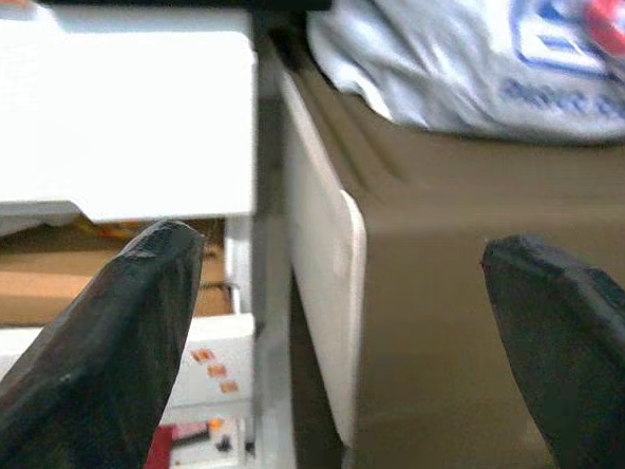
The estimated depth of the spot at pixel (182, 210) from the camera is 39.1cm.
In this photo, of the spot at pixel (93, 180) and the spot at pixel (190, 288), the one closer to the camera is the spot at pixel (190, 288).
Weighing the spot at pixel (595, 339) against the spot at pixel (486, 154) for camera distance, the nearer is the spot at pixel (595, 339).
From the viewpoint of this photo, the spot at pixel (95, 50) is 29.7cm away.
Looking through the camera, the spot at pixel (132, 345) is about 6.4cm away.
The 3D distance between the spot at pixel (182, 210) and the spot at pixel (190, 288) comes to 31.6cm.
